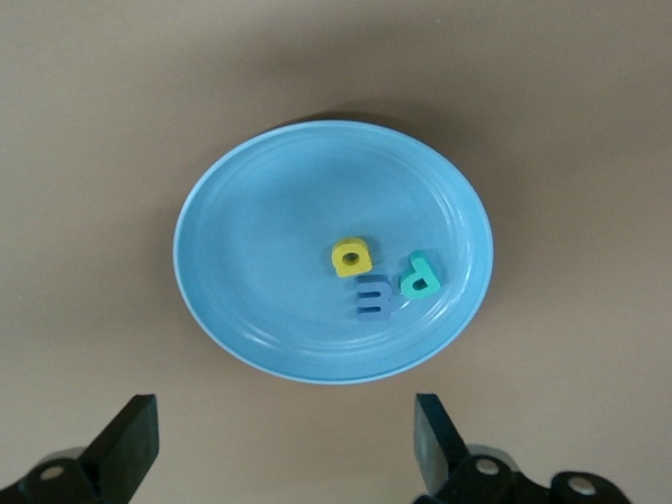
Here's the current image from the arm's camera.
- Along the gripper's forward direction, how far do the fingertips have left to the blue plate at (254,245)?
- The blue plate at (254,245): 12.7 centimeters.
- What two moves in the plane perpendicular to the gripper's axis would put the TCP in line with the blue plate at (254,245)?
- You'd move 3.0 centimeters left and 4.7 centimeters up.
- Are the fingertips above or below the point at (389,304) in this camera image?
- The fingertips appear below the point at (389,304) in the camera image.
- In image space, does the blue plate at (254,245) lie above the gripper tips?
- Yes.
